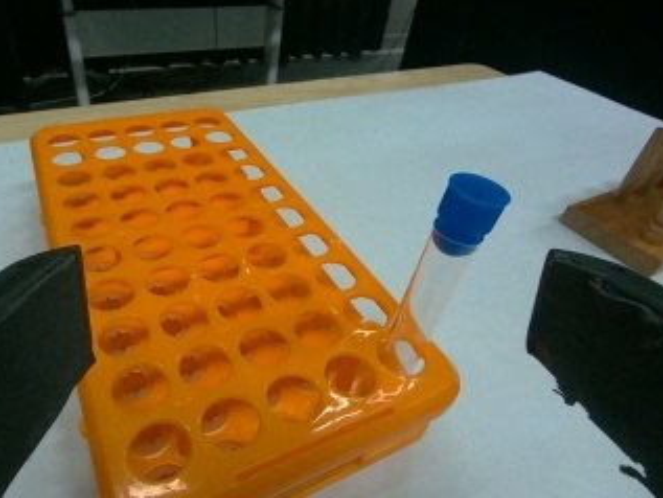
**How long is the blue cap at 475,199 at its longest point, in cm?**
~2 cm

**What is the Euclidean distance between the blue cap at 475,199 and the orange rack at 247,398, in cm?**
~9 cm

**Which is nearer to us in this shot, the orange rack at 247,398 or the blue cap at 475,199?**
The blue cap

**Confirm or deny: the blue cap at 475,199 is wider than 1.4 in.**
No

